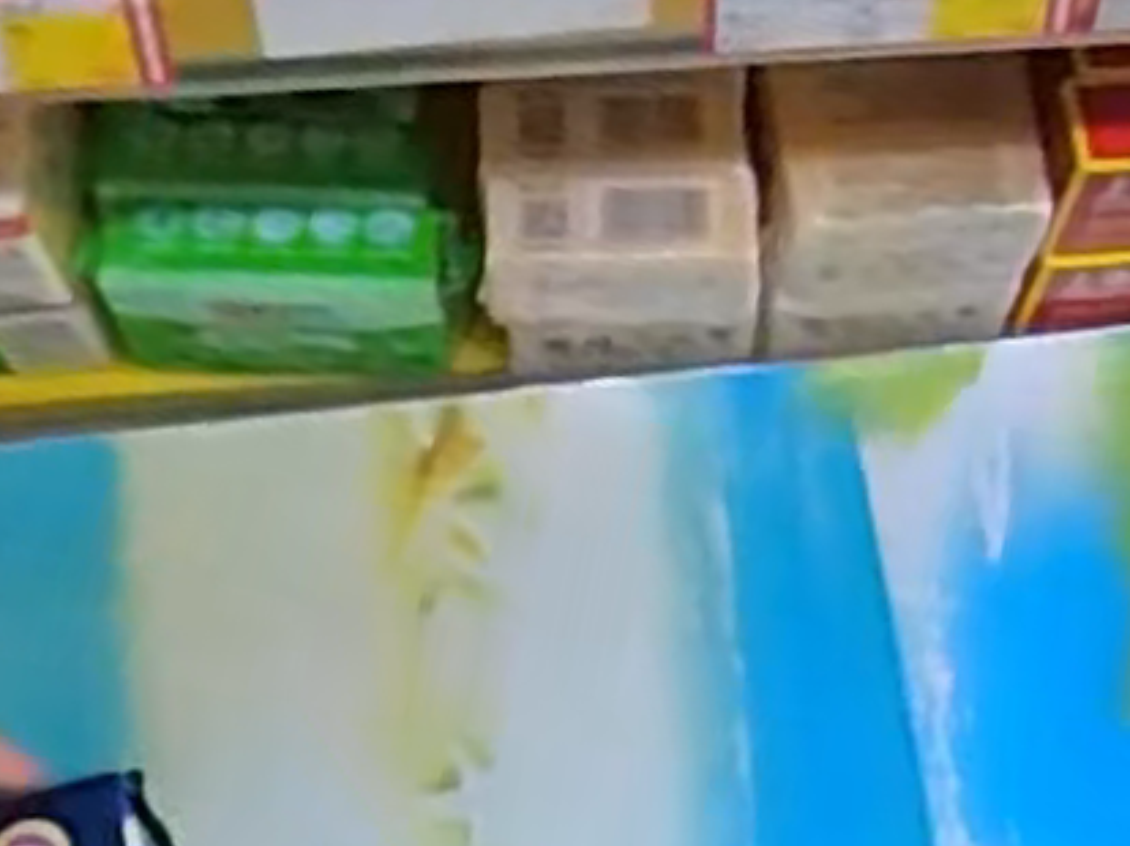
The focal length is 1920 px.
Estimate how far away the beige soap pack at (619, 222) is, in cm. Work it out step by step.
Endpoints: (623, 75), (623, 368)
True size: about 10.0 cm
Size in the image = 368 - 75 = 293 px
Depth = focal length * true size / size in the image = 1920 * 10.0 / 293 = 65.5 cm
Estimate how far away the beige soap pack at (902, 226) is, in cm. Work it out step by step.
Endpoints: (899, 59), (899, 349)
True size: about 10.0 cm
Size in the image = 349 - 59 = 290 px
Depth = focal length * true size / size in the image = 1920 * 10.0 / 290 = 66.2 cm
